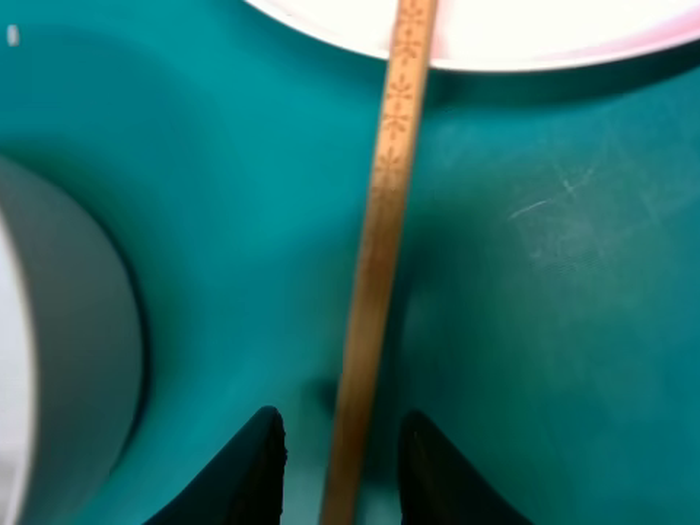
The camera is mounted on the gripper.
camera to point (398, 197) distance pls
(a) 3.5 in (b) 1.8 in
a
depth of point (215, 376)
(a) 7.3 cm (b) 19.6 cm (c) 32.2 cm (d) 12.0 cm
d
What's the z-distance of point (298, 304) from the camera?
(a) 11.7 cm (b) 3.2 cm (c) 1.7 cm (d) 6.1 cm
a
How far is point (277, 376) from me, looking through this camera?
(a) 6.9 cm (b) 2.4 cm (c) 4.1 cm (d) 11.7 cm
d
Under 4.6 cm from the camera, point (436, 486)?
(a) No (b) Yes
a
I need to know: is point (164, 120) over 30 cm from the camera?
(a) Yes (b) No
b
